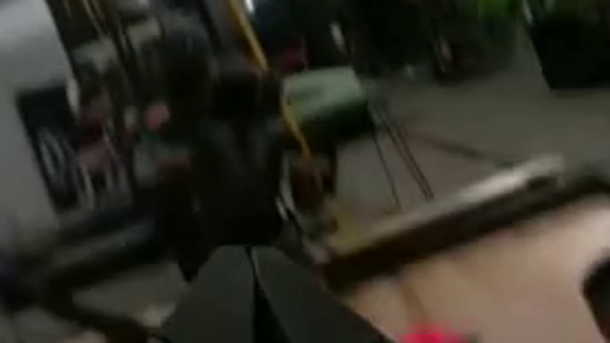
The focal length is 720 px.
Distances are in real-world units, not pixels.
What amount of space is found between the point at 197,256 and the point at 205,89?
1.552 feet

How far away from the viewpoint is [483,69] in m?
5.677

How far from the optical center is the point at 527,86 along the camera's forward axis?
520.1 cm

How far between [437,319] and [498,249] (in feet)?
0.453

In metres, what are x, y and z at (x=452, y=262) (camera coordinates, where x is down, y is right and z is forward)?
(0.093, 0.146, 0.764)

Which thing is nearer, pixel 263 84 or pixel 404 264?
pixel 263 84

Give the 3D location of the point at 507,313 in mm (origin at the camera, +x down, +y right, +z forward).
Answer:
(117, 163, 623)

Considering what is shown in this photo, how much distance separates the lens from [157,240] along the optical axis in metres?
1.137

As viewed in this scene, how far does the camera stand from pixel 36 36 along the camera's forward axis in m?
4.603

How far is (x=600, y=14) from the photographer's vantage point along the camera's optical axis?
4600 mm

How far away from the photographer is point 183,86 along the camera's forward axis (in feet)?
2.138

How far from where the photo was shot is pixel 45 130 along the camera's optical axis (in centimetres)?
462.3

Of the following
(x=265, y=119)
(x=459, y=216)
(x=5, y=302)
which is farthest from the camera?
(x=459, y=216)

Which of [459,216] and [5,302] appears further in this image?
[459,216]

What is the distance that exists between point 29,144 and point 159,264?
384.2cm

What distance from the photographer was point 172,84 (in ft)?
2.144

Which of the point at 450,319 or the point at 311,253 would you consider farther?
the point at 311,253

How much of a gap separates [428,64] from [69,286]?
15.226 ft

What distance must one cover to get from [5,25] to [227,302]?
496.9 centimetres

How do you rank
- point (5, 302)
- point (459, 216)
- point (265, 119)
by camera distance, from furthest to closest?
1. point (459, 216)
2. point (5, 302)
3. point (265, 119)

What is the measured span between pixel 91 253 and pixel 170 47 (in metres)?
0.586

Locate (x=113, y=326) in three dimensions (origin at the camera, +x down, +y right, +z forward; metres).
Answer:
(0.169, -0.208, 0.757)

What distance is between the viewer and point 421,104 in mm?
5319
